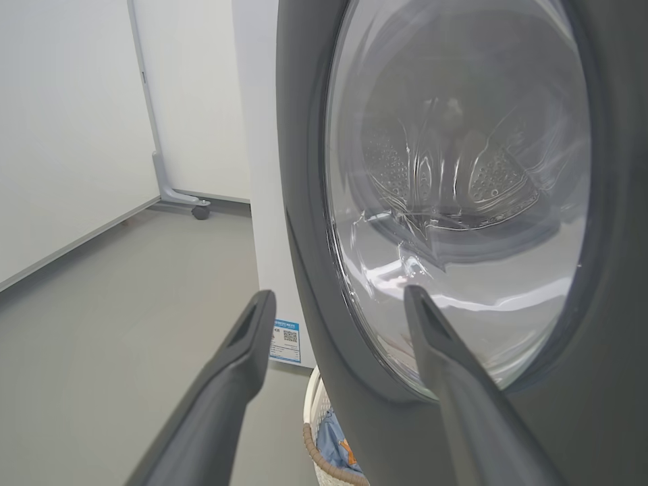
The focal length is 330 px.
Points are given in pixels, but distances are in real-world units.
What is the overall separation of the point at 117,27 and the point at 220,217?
26.48 inches

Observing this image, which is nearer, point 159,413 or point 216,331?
point 159,413

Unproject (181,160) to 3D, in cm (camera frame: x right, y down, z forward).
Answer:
(-53.2, -30.8, 126.0)

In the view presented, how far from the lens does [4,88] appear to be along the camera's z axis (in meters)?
0.742

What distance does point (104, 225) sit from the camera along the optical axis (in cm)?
107.5

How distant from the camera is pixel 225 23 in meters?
0.988

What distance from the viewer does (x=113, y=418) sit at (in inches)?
22.74

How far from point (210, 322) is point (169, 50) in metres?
0.885

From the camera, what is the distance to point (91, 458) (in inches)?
20.18

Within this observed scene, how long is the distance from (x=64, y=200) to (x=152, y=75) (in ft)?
1.685

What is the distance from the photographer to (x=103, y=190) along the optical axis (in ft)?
3.470

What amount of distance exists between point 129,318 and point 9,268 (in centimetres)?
32.2

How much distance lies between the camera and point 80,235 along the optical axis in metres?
0.997

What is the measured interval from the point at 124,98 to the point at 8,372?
850mm

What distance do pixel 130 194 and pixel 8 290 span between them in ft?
1.485

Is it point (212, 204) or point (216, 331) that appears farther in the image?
point (212, 204)

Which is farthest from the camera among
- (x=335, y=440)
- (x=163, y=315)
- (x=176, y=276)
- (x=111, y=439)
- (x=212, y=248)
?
(x=212, y=248)

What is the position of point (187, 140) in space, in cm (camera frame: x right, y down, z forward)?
(-49.3, -37.0, 121.5)

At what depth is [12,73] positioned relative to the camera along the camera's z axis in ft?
2.474

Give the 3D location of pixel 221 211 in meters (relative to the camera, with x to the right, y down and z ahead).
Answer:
(-0.419, -0.127, 1.372)

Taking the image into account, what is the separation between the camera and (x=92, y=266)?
1.006 meters

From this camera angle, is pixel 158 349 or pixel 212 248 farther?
pixel 212 248

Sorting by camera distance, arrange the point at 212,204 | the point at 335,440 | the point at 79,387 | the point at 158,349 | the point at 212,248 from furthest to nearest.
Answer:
the point at 212,204
the point at 212,248
the point at 158,349
the point at 79,387
the point at 335,440
